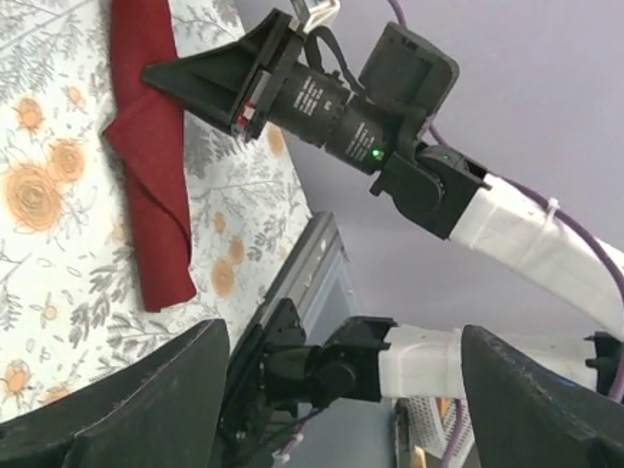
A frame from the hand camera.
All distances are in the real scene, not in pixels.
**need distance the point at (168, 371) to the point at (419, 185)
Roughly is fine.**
About 368 millimeters

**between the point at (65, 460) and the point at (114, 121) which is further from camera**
The point at (114, 121)

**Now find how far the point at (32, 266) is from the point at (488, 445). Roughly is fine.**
About 343 millimeters

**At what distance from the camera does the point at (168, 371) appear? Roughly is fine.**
About 104 millimeters

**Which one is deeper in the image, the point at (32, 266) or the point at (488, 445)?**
The point at (32, 266)

